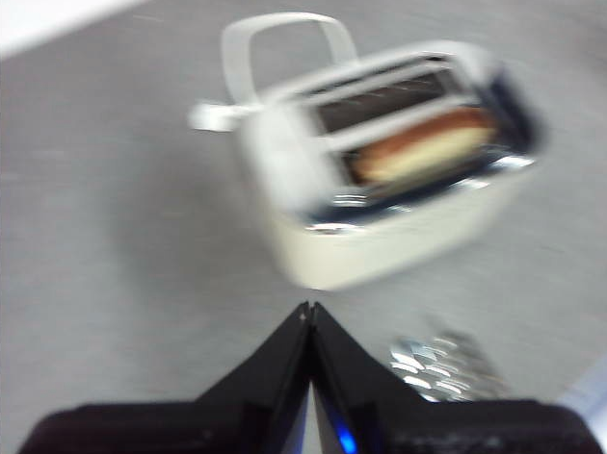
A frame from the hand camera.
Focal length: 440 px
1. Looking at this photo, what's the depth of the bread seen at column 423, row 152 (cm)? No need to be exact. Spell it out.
thirty-five centimetres
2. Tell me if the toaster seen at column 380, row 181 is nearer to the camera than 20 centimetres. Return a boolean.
false
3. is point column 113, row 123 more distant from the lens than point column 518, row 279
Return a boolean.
true
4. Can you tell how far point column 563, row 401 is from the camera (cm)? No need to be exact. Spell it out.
forty-six centimetres
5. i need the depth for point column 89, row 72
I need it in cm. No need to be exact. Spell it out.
sixty-four centimetres
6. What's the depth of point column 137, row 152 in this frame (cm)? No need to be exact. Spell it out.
fifty-eight centimetres
